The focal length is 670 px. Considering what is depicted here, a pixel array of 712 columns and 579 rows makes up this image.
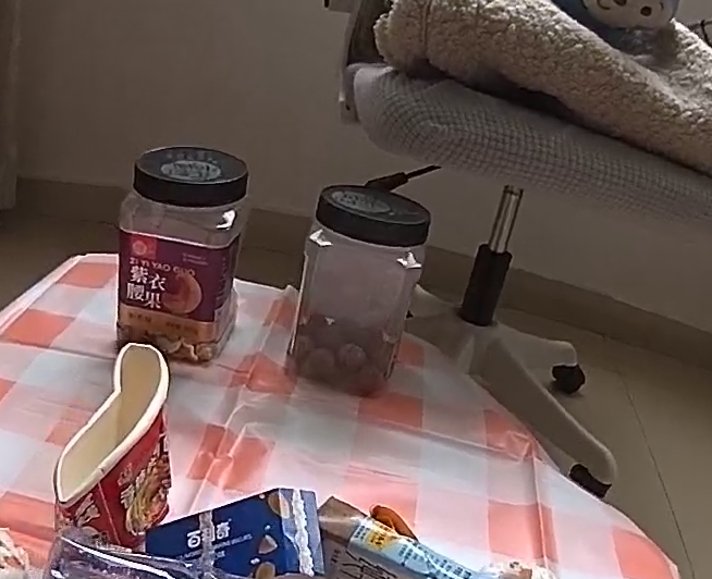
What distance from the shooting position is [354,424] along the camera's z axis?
1.751 feet

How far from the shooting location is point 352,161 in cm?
141.4

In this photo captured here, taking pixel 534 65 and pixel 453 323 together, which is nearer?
pixel 534 65

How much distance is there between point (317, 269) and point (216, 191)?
0.102 meters

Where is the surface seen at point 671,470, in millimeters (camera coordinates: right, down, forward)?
(562, 287, 1060)

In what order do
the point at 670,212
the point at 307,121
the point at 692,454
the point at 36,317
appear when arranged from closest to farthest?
1. the point at 36,317
2. the point at 670,212
3. the point at 692,454
4. the point at 307,121

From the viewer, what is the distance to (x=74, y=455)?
12.67 inches

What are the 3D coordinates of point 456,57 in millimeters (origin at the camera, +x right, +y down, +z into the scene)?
(100, -230, 626)

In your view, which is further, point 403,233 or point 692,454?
point 692,454

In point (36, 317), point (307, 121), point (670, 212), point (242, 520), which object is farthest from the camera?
point (307, 121)

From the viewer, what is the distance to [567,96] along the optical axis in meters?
0.628

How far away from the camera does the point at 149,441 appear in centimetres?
35.8

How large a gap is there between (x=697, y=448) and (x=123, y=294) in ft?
3.557

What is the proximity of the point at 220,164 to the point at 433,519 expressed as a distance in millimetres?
328

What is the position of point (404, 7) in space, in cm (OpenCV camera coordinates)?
(5.1, -27.6, 60.9)

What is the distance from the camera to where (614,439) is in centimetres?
110.9

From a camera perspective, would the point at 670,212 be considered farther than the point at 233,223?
Yes

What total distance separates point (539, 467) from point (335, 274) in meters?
0.228

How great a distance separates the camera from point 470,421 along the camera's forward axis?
57.4cm

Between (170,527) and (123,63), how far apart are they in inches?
47.94

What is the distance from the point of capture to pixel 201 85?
135.5 centimetres

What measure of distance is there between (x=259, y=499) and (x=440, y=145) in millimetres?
377

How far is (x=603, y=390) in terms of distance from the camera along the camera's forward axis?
4.117ft
